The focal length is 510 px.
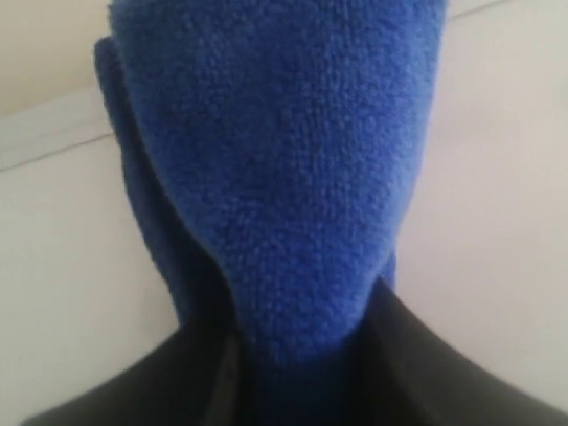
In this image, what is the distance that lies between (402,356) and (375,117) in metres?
0.039

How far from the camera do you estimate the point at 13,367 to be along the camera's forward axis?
160 millimetres

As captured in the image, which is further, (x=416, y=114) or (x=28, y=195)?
(x=28, y=195)

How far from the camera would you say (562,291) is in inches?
5.49

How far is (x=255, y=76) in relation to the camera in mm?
84

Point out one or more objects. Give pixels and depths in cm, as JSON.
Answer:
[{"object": "board", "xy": [523, 169], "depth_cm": 14.0}, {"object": "cloth", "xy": [284, 169], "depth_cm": 8.5}]

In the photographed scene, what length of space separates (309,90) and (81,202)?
10.0 centimetres

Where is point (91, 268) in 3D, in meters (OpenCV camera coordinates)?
(-0.057, 0.016, 0.157)

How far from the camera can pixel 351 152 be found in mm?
86

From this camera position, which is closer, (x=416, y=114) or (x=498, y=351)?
(x=416, y=114)

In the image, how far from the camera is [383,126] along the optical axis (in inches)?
3.44

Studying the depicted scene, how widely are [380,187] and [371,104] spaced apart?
1.5 centimetres

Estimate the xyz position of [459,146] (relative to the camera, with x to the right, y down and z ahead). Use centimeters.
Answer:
(4.9, -1.9, 14.3)

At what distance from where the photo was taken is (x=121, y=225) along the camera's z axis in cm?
15.5

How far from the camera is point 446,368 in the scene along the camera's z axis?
0.248 ft

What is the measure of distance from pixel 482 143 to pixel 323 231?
7.6 cm

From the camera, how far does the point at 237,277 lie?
90mm

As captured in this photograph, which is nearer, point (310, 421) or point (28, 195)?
point (310, 421)
